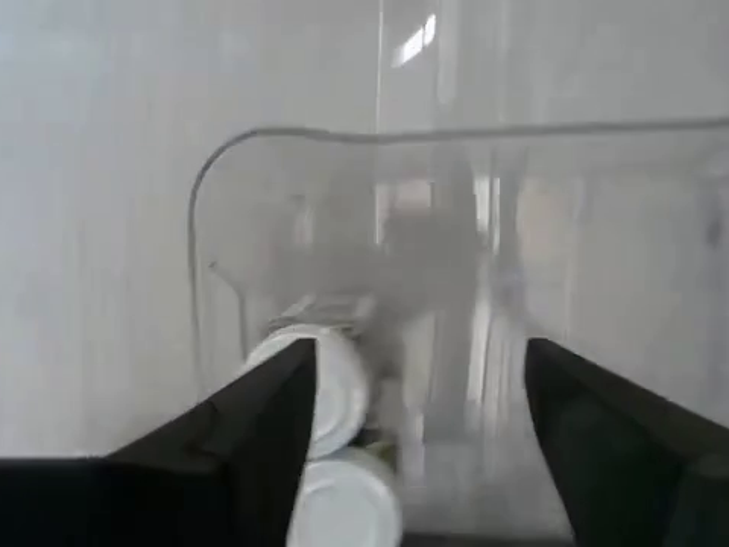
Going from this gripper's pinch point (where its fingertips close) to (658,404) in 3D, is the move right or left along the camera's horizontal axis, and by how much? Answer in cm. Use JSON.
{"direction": "right", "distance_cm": 3.0}

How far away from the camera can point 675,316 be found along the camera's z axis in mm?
266

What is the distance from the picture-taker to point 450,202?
26.9 cm

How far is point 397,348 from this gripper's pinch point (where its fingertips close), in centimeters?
17.4

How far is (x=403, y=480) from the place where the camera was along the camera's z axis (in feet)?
0.955

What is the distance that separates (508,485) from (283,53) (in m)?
0.276

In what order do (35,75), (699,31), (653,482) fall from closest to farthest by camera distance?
(653,482), (699,31), (35,75)

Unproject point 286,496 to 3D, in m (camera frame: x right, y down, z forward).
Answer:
(-0.013, 0.037, 0.083)

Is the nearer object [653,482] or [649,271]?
[653,482]

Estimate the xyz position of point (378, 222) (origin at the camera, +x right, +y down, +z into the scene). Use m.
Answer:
(0.008, -0.028, 0.273)

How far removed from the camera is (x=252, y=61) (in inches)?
10.57

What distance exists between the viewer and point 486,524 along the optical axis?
290 millimetres

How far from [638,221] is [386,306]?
0.146 metres

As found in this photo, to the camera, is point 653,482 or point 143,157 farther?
point 143,157

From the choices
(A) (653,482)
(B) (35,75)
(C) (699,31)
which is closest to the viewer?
(A) (653,482)

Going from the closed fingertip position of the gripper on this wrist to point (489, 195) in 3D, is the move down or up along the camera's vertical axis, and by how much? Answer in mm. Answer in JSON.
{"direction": "up", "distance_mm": 63}

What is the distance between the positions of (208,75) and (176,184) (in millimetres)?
62

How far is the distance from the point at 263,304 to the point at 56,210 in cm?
13.1

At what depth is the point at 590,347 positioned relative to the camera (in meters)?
0.272

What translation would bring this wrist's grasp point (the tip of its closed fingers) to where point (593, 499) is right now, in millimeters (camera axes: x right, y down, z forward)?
(23, 16, -32)

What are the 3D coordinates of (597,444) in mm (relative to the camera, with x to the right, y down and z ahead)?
(36, 27, 75)

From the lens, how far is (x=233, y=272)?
284 mm

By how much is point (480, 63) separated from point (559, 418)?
8.75 inches

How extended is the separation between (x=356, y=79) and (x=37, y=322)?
0.235 meters

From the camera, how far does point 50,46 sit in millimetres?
277

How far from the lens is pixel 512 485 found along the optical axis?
0.286 metres
